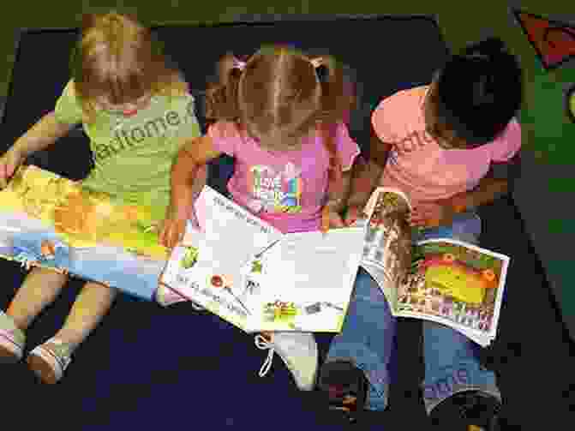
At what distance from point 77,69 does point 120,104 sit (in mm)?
96

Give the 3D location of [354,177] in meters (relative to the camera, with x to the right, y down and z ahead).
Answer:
(0.15, -0.08, 1.47)

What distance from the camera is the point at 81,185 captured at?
142 cm

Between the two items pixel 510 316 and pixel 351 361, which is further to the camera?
pixel 510 316

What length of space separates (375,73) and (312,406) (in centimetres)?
94

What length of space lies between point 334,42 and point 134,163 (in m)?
0.81

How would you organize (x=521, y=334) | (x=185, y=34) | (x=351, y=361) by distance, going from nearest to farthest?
(x=351, y=361) → (x=521, y=334) → (x=185, y=34)

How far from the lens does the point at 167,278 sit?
4.13ft

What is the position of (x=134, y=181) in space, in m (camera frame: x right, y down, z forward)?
(-0.32, -0.07, 1.41)

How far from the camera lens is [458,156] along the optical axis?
1316 mm

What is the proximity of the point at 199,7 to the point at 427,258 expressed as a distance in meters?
1.14

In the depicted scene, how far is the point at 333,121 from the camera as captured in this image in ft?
4.10

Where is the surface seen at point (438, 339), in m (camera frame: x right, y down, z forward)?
(0.30, 0.25, 1.32)

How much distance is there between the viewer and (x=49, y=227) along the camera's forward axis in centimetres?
134

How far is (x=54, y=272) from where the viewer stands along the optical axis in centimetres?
141

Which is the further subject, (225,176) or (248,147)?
(225,176)

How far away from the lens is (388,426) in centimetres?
133

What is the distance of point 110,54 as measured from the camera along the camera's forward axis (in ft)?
3.83

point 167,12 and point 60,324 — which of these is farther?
point 167,12

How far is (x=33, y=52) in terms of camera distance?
1.86 meters

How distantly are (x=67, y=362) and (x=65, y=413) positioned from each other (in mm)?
99

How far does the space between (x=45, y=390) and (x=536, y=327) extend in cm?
106

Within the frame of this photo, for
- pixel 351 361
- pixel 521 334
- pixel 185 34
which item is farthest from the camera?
pixel 185 34
